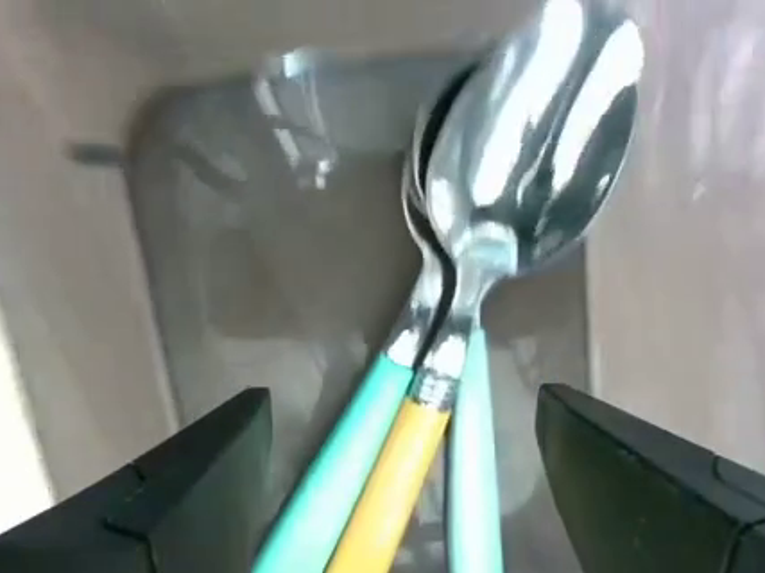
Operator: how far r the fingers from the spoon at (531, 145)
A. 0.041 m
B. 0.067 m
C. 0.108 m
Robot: B.
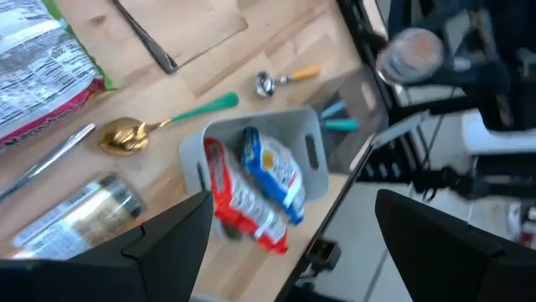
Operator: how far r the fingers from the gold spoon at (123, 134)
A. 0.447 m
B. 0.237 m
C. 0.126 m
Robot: B.
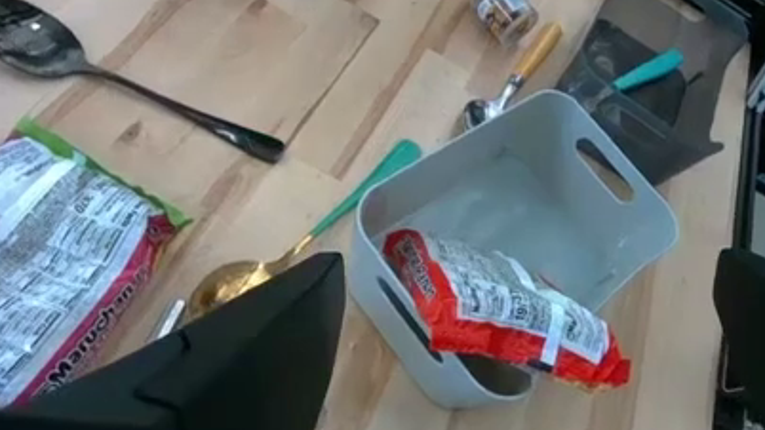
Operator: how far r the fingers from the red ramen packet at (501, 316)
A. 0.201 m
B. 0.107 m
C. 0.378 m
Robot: A.
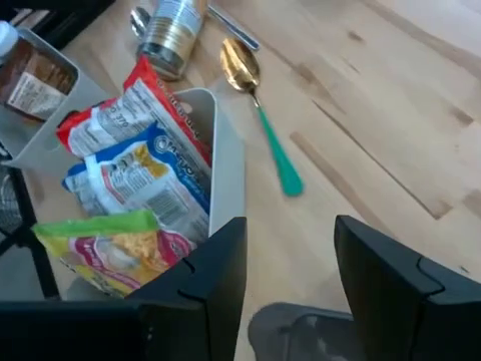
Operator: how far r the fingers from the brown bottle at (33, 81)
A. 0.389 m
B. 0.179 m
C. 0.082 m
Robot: A.
